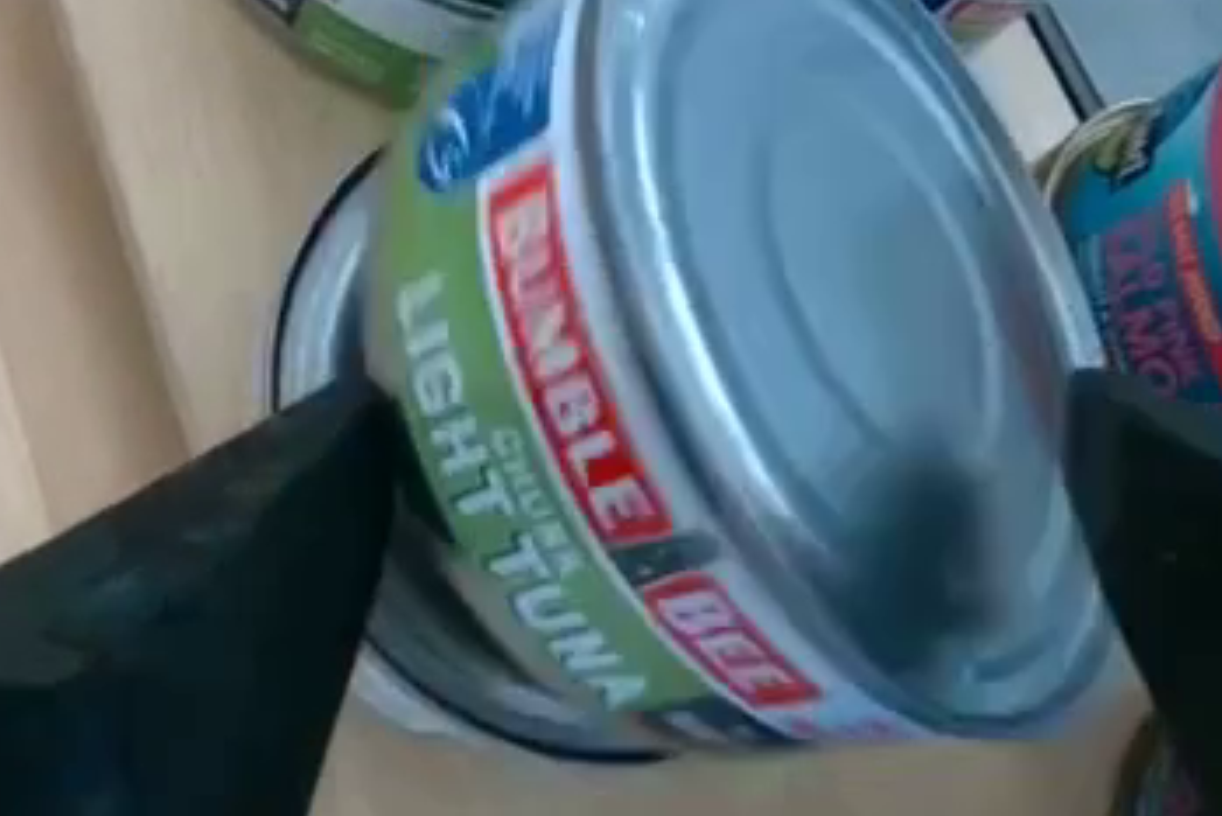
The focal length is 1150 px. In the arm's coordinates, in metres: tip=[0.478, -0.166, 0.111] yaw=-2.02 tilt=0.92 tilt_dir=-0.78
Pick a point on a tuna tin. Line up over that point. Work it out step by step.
Tuna tin: pixel (730, 320)
Where the gripper would land: (732, 445)
Gap right in the picture ≈ -0.011 m
Gap up in the picture ≈ 0.002 m
Picture right, in the arm's axes = (cos(yaw), sin(yaw)) = (cos(-2.02), sin(-2.02)) = (-0.434, -0.901)
Picture up, in the arm's axes = (-sin(yaw), cos(yaw)) = (0.901, -0.434)
Move = gap right × picture right + gap up × picture up = -0.011 × (-0.434, -0.901) + 0.002 × (0.901, -0.434) = (0.007, 0.009) m
New position = tip + move = (0.478, -0.166) + (0.007, 0.009) = (0.485, -0.157) m
Distance to move = √(0.007² + 0.009²) = 0.011 m
Lined up already (within 0.02 m)? 0.011 < 0.02, so yes
